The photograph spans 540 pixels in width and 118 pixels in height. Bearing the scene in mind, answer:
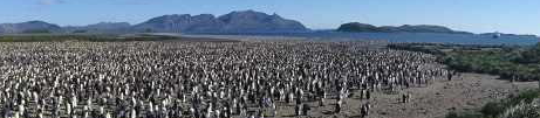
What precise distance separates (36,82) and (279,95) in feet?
53.7

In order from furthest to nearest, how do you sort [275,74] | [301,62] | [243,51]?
[243,51], [301,62], [275,74]

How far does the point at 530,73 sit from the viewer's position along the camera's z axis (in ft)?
137

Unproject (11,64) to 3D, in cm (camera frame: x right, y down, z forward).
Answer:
(-2150, 49, 5388)

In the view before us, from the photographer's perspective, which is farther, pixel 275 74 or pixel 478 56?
pixel 478 56

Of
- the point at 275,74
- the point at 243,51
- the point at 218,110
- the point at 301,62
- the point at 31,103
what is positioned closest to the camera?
the point at 218,110

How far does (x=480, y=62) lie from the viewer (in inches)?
2036

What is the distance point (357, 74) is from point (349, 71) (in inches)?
114

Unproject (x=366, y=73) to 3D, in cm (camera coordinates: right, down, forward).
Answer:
(624, 91, 4177)

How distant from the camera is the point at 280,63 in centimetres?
5440

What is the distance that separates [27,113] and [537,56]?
4575 cm

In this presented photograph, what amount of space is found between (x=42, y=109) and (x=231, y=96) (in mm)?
8608

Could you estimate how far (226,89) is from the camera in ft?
111

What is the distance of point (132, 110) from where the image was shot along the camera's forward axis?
75.9 ft

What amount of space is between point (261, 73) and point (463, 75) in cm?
1371

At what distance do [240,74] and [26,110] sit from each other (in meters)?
20.7

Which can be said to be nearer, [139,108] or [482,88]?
[139,108]

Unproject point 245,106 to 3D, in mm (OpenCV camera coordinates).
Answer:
(-934, 1835, 24639)

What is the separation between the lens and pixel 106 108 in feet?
90.1

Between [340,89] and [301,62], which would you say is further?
[301,62]

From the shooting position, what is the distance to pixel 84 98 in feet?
97.1

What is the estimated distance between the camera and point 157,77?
40.3m

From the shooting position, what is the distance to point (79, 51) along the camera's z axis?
250ft
